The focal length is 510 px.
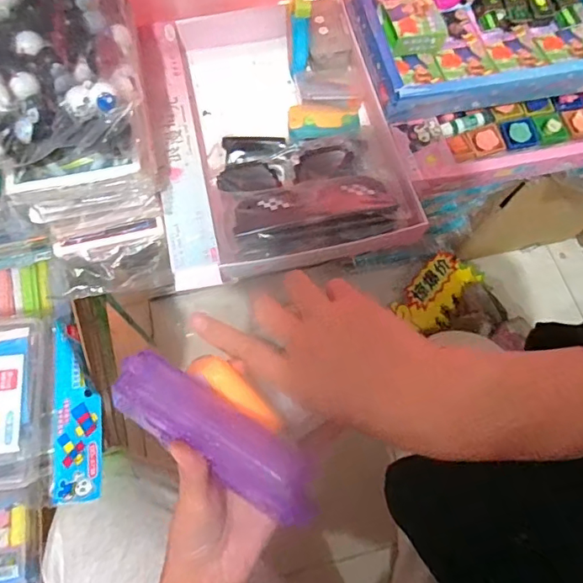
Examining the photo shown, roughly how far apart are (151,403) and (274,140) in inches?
11.37

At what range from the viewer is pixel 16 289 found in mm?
512

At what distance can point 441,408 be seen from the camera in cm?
26.6

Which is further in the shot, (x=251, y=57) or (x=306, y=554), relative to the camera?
(x=306, y=554)

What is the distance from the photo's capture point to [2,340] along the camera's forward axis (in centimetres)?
55.9

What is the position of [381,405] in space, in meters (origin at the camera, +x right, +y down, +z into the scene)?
(0.045, 0.056, 0.277)

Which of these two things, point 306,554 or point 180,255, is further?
point 306,554

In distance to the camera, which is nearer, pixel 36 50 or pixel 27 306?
pixel 36 50

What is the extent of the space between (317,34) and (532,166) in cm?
24.4

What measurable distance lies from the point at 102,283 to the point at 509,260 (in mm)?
772

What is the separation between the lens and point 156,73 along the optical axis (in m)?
0.467

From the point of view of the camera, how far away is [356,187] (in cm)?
44.2

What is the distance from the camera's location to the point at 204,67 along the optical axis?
0.525 metres

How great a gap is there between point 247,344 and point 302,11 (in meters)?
0.346

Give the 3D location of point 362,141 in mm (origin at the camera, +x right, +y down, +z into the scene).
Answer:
(67, -147, 486)

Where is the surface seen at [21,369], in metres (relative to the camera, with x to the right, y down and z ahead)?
(-0.240, 0.067, 0.446)

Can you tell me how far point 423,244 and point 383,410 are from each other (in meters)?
0.677

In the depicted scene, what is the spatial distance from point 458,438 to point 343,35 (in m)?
0.408

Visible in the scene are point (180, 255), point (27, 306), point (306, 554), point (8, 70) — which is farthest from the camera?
point (306, 554)

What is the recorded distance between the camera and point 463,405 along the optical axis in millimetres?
266

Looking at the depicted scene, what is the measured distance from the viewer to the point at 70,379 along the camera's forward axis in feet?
1.511

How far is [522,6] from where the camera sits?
0.477 m

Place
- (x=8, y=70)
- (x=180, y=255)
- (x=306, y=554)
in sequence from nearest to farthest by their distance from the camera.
(x=8, y=70), (x=180, y=255), (x=306, y=554)
